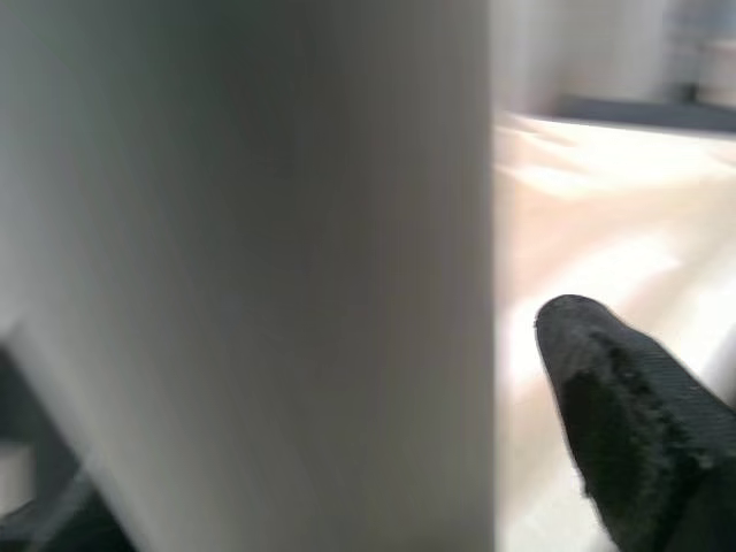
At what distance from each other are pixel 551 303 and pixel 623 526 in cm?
3.9

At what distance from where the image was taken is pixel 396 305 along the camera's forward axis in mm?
79

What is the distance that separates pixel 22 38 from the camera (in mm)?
48

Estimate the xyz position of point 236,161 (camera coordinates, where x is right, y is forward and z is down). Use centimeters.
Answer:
(-1.9, 6.7, -1.6)

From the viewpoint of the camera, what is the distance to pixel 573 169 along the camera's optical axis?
0.379 metres

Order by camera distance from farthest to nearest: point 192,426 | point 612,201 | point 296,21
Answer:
point 612,201 → point 192,426 → point 296,21

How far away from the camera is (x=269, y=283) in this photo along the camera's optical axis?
0.073 meters

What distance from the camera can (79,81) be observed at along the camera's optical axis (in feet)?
0.165

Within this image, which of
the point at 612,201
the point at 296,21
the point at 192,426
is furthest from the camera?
the point at 612,201

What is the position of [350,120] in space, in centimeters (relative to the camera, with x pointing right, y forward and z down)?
(-0.3, 6.8, -2.2)

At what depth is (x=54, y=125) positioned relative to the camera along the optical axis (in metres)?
0.065

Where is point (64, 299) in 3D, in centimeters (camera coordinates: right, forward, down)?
(-5.0, 7.6, 0.5)

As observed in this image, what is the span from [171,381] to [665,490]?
7.9 cm

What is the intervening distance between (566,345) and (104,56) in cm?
7.7

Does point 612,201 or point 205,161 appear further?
point 612,201

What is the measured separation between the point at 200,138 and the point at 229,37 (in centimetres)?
2.4

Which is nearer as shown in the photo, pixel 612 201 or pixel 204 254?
pixel 204 254

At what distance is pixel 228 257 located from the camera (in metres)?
0.073

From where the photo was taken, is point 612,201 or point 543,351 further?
point 612,201

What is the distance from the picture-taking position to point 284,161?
2.62 inches

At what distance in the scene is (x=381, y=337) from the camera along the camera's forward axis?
0.078 metres

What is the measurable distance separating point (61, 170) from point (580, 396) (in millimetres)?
84

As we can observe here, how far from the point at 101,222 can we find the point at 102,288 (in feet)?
0.040
